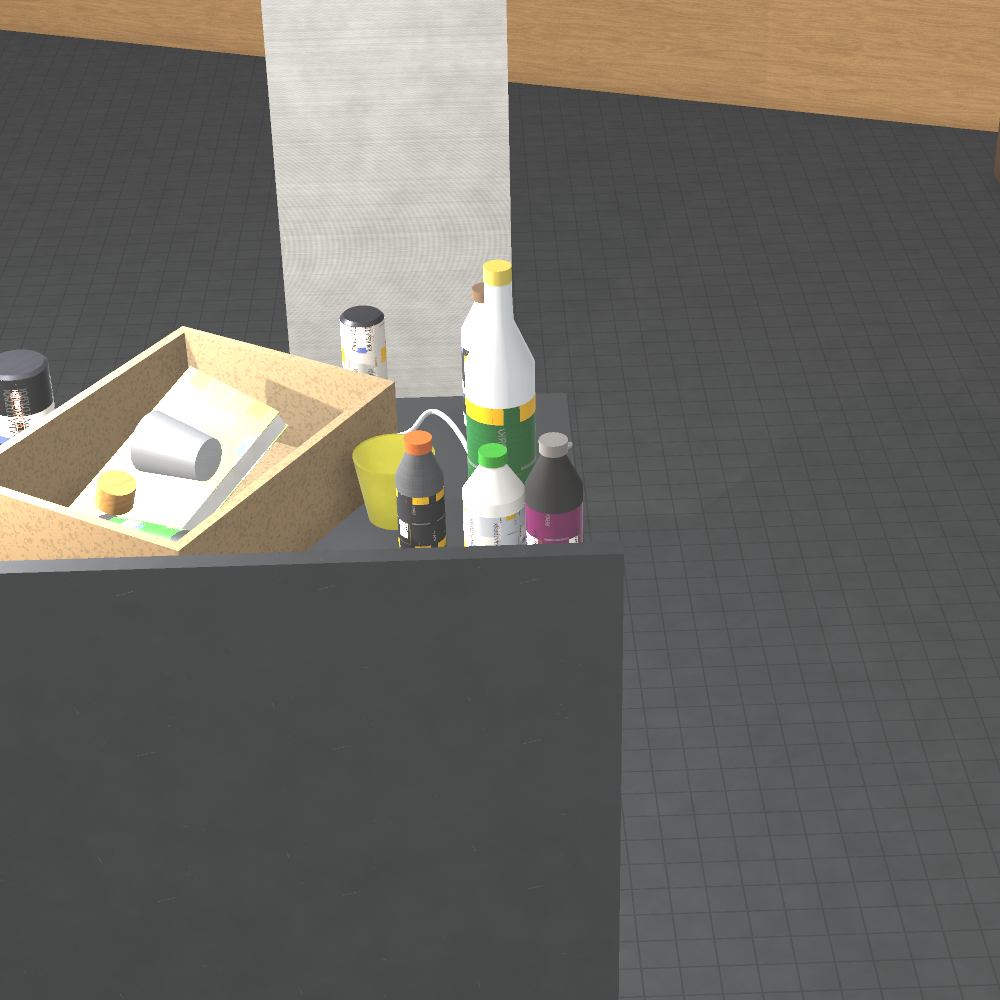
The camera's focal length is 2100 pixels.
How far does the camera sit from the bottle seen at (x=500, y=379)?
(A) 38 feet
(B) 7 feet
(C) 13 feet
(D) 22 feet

B

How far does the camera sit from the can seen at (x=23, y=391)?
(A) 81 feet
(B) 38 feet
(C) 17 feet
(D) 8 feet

D

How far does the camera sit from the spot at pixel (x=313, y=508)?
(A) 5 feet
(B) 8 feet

B

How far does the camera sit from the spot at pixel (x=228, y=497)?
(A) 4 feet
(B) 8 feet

B

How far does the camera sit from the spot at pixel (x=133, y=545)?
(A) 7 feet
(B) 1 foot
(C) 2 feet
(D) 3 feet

A

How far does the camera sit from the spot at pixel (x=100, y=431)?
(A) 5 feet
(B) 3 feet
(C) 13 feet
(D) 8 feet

D

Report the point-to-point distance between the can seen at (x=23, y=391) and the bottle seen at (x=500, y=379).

2 feet.

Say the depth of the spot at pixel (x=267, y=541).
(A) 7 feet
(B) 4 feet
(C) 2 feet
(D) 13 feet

A

